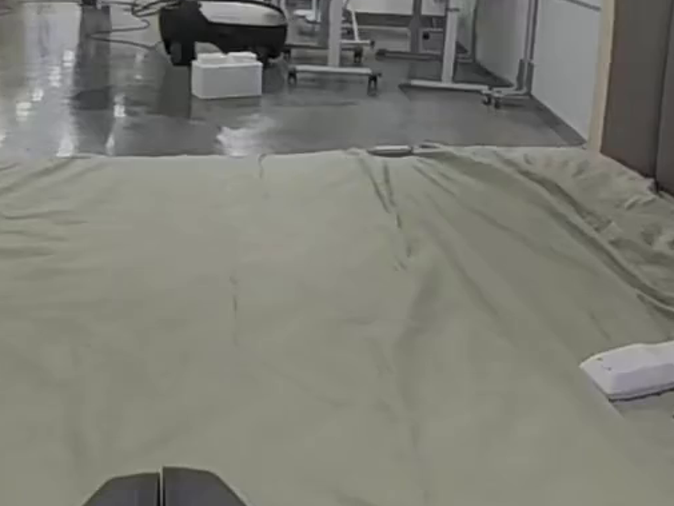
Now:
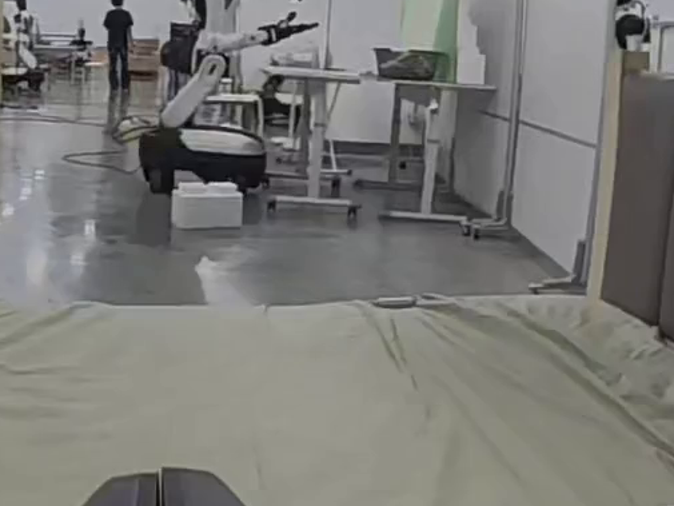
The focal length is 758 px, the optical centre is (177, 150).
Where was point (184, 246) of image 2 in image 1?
[205, 115]
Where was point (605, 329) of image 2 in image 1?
[600, 179]
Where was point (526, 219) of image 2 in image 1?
[546, 88]
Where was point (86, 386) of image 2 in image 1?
[76, 228]
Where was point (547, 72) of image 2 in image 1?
out of view
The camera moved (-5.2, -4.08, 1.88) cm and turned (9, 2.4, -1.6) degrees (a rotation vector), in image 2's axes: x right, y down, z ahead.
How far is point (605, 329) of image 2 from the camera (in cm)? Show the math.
Match in image 1: (600, 179)
Lens distortion: too large to triangulate
Depth by eye ~ 90.8 cm
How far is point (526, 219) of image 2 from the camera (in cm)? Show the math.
Match in image 1: (546, 88)
Lens distortion: too large to triangulate
Depth by eye ~ 316.2 cm
